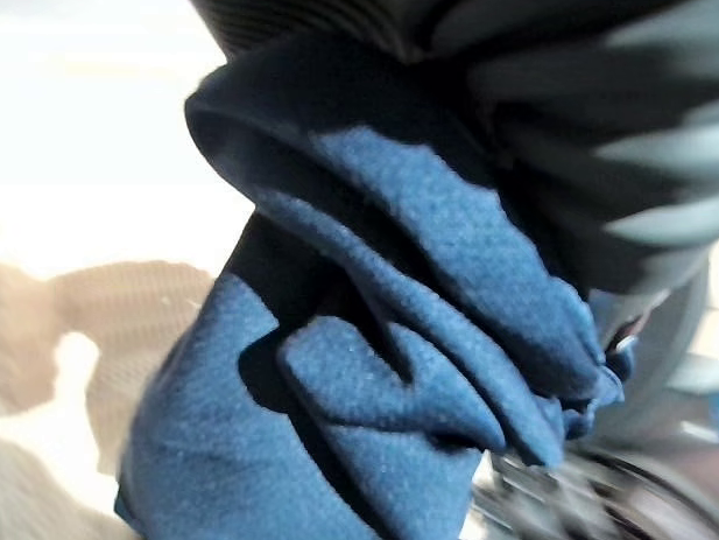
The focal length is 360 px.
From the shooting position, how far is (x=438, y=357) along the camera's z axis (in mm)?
55

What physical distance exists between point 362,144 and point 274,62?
0.02m

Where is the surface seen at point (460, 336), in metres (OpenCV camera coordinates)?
(0.015, 0.010, 0.054)

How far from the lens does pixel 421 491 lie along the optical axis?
0.06 metres

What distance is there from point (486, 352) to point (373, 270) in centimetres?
2.2

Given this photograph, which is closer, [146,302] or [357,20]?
[357,20]

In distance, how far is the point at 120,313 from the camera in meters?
0.29

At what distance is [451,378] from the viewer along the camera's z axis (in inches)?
2.14

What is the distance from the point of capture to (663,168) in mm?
51

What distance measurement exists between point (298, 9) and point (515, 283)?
63 mm

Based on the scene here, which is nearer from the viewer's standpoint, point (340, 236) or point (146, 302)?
point (340, 236)

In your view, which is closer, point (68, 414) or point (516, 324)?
point (516, 324)

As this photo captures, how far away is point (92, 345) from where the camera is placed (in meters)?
0.28

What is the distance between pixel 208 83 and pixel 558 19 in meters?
0.05

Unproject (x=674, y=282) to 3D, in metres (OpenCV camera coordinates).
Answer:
(0.062, 0.003, 0.070)

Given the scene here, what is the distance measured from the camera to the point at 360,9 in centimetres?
6.3

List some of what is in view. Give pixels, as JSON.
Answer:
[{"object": "blue cloth", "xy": [375, 372]}]

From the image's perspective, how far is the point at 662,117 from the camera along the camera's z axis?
48 millimetres
